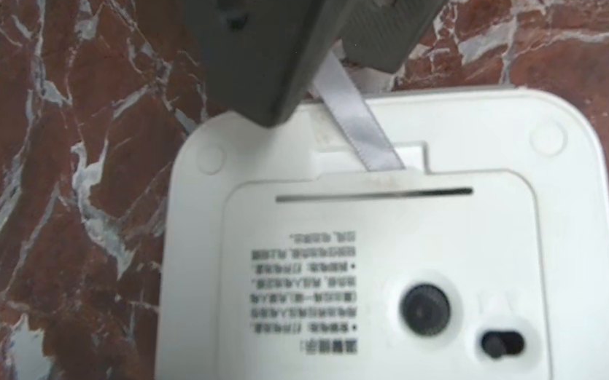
Tell me the distance from the camera to the spot at pixel (39, 179). Use cm. Roughly is fine. About 17 cm.
What's the distance to the spot at pixel (324, 370) from the camera position, in cm? Roughly is fine. About 9 cm.
How far from the camera would you say the spot at pixel (366, 252) is, in cm? Roughly is fine. About 9 cm.
What's the range from the camera to the spot at pixel (372, 271), in cm? Roughly is fine. About 8 cm.
How far is the spot at pixel (447, 215) from where the picture was taken, in cm? Roughly is fine. About 8 cm.
How far is the spot at pixel (436, 346) from me, looking through this camera, in cm? Roughly is fine. About 8 cm.
What is the depth value of the spot at pixel (577, 358), in cm? Roughly is fine. About 7 cm.
